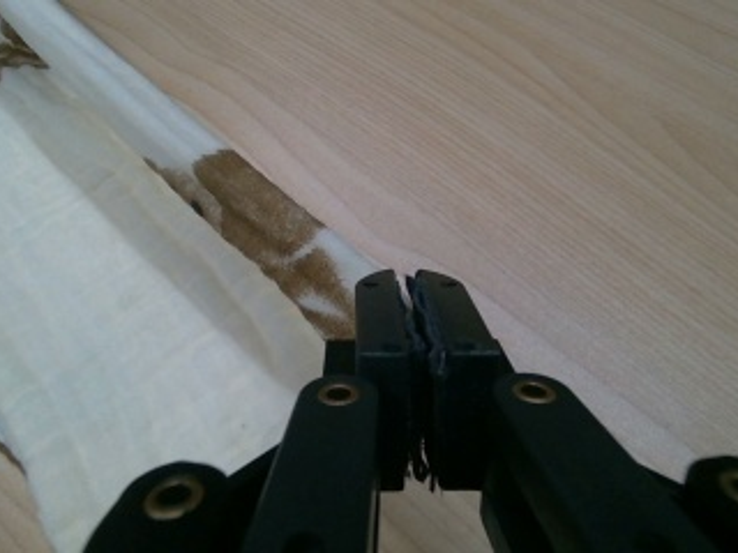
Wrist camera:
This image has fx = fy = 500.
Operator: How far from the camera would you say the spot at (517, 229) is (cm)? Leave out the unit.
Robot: 17.3
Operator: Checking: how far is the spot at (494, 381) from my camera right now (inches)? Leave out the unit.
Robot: 2.9
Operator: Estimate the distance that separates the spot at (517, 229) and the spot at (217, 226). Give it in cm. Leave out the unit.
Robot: 10.4
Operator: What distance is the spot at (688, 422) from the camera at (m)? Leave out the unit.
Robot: 0.141
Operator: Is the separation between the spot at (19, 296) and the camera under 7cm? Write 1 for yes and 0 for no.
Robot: 0
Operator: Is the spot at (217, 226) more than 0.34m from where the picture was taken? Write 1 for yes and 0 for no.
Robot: 0
